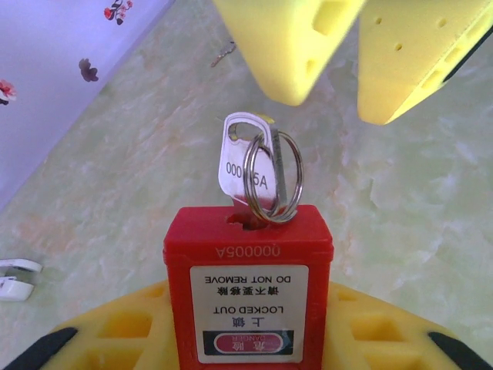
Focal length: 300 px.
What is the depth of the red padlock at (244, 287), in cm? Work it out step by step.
Physical span: about 3.6 cm
Opposite edges: (169, 287), (327, 287)
Apparent span = 327 - 169 = 158 px
Distance = focal length * physical span / apparent span = 300 * 3.6 / 158 = 6.8 cm
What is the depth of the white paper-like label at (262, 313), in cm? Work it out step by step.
Physical span: about 2.6 cm
Opposite edges: (194, 314), (305, 313)
Apparent span = sqrt((305 - 194)^2 + (314 - 313)^2) = 111 px
Distance = focal length * physical span / apparent span = 300 * 2.6 / 111 = 7.0 cm
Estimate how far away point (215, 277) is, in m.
0.068
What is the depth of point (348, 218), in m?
0.237
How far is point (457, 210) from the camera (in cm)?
21.0
